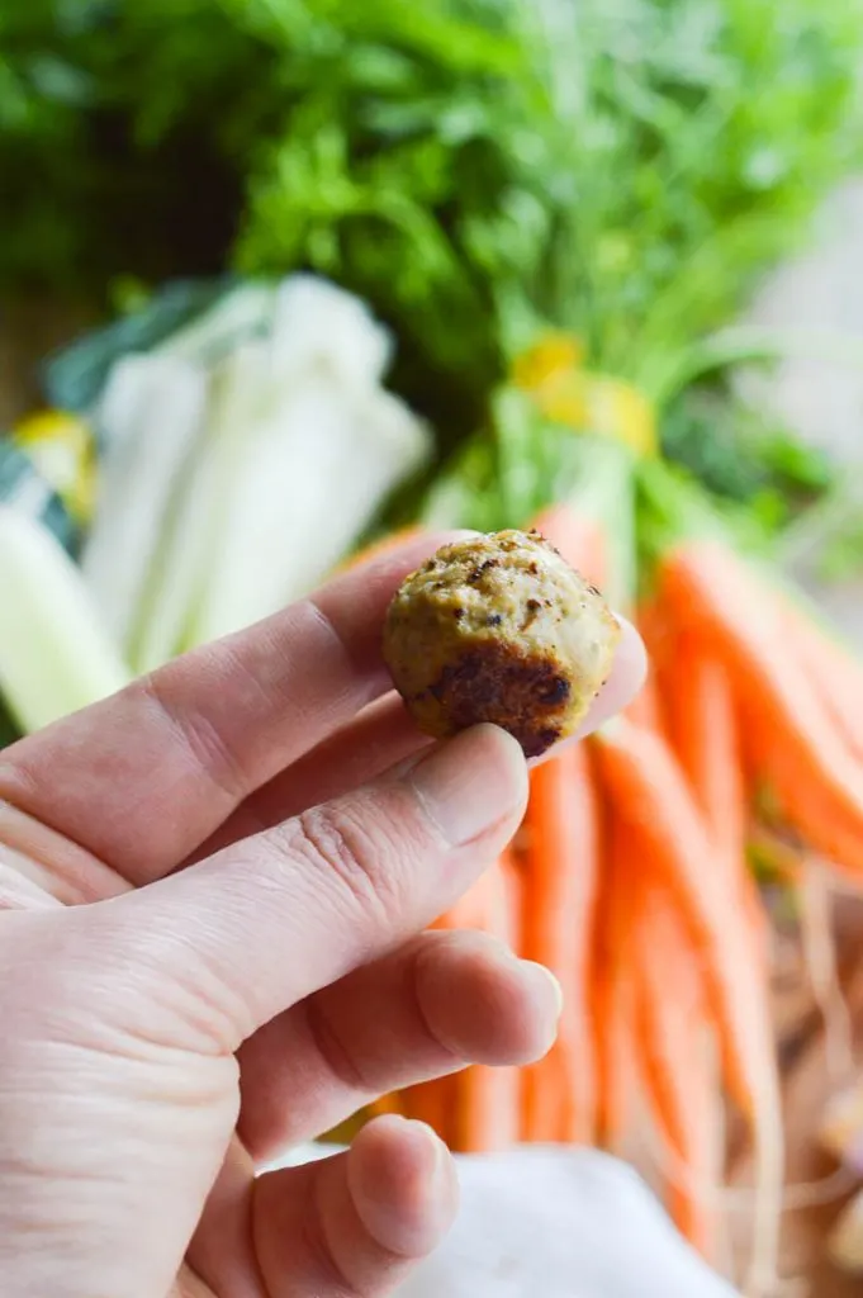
**width check, the leek at pixel [308, 456] vs 0.64 inches: is it wider
True or false?**
true

**Give an estimate of the distance between the leek at pixel [308, 456] and the orange carrot at pixel [714, 943]. A rough figure will do.**
6 inches

